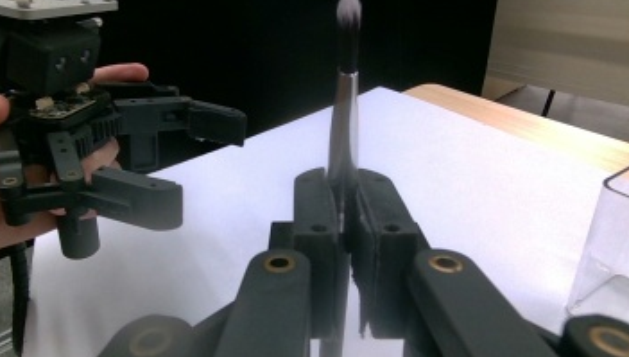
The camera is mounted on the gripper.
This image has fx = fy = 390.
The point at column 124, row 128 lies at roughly 23.6 cm from the camera.
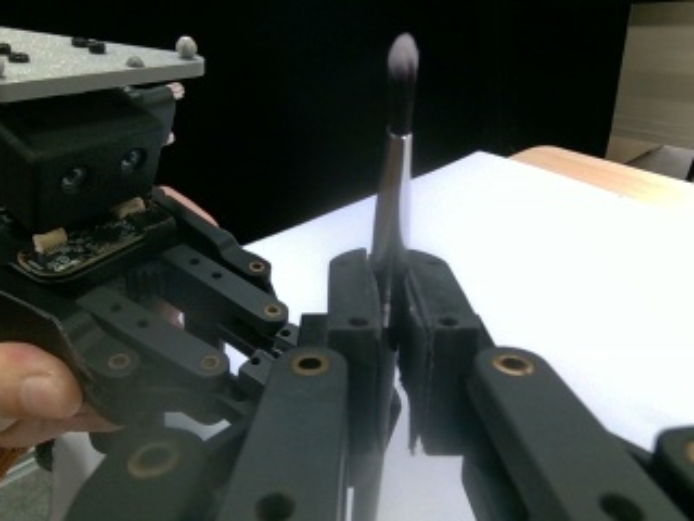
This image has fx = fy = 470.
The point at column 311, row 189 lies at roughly 102.8 cm from the camera.
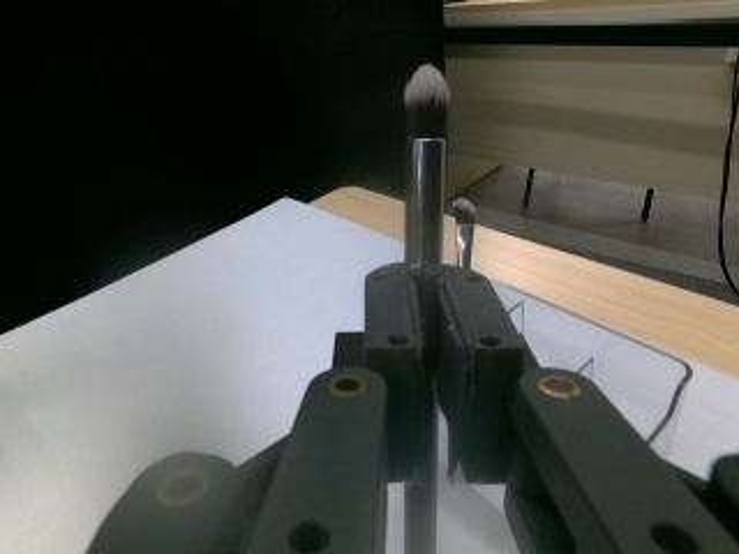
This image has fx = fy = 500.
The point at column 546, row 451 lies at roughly 6.0 cm from the camera.
